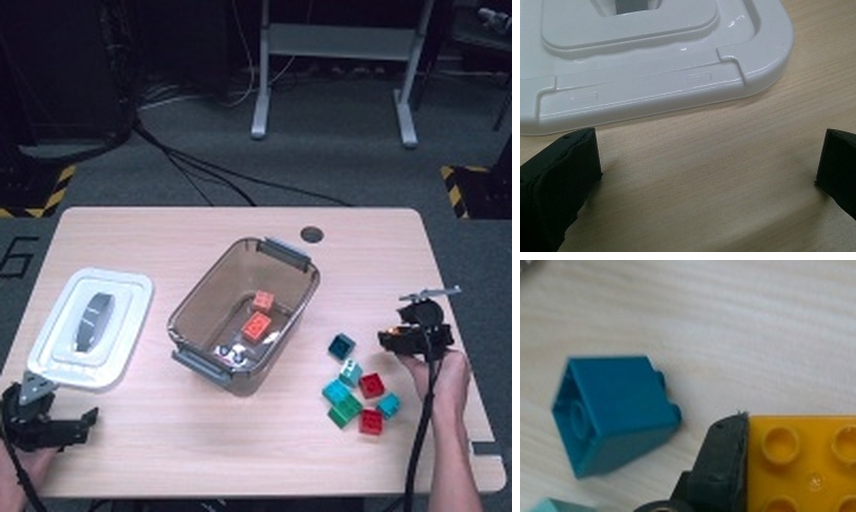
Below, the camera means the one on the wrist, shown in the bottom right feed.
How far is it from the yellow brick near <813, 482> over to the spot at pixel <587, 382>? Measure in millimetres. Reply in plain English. The actual distance between the yellow brick near <813, 482> and the spot at pixel <587, 382> is close to 85 mm.
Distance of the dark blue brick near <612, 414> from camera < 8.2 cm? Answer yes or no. no
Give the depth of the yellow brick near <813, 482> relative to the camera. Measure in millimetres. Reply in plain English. In this image, the depth of the yellow brick near <813, 482> is roughly 90 mm.
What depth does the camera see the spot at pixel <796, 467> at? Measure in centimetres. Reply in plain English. Along the camera's viewing axis, the spot at pixel <796, 467> is 9.2 cm out.
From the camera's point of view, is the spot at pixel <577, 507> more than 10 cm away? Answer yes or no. yes
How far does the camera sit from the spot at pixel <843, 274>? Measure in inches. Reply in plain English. Measured from the camera, the spot at pixel <843, 274> is 6.7 in away.
